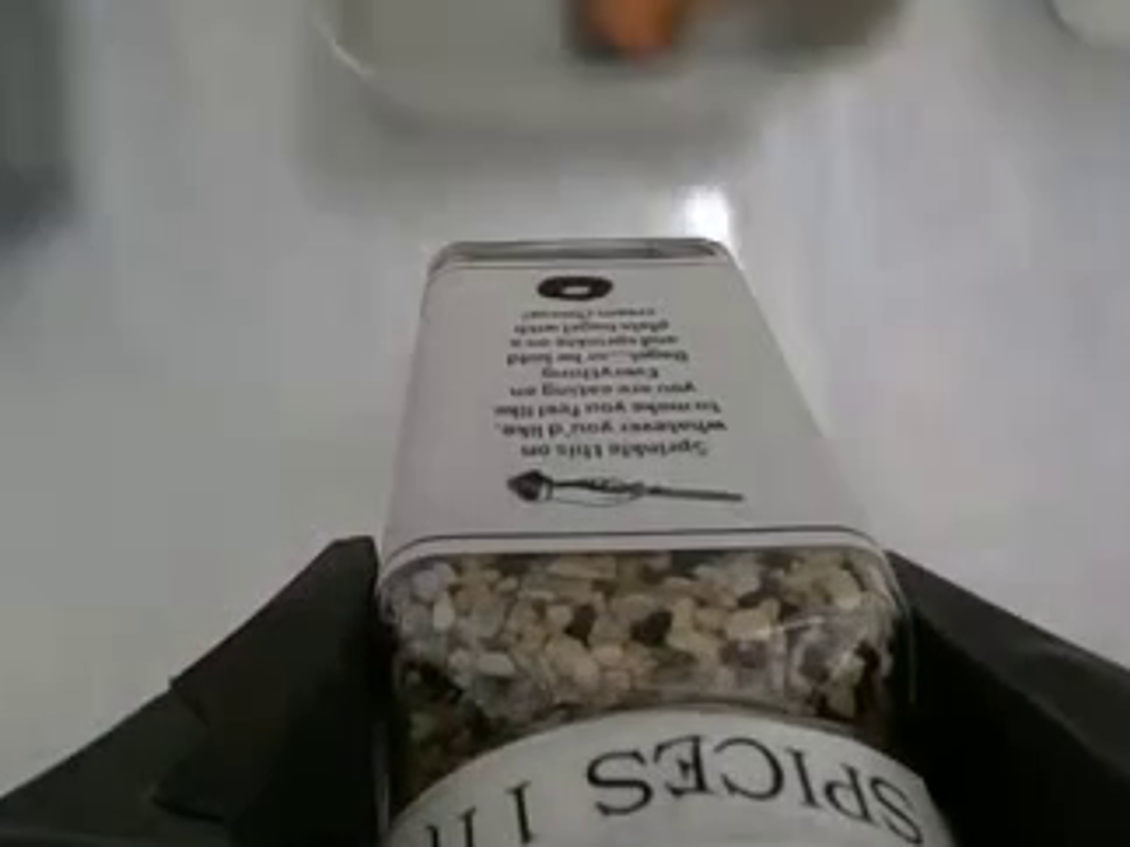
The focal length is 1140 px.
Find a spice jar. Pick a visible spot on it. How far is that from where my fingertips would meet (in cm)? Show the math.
Where the fingertips would meet: pixel (637, 597), depth ≈ 10.9 cm
Spice jar: pixel (631, 568), depth ≈ 8.7 cm
Ahead = object depth - fingertip depth = 8.7 - 10.9 = -2.2 cm
Right of the fingertips ≈ -0.2 cm
Down from the fingertips ≈ -0.6 cm
Distance = sqrt(ahead^2 + right^2 + down^2) = sqrt((-2.2)^2 + (-0.2)^2 + (-0.6)^2) = 2.3 cm
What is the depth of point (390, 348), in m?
0.33
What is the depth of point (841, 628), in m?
0.08
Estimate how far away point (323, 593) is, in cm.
9.4
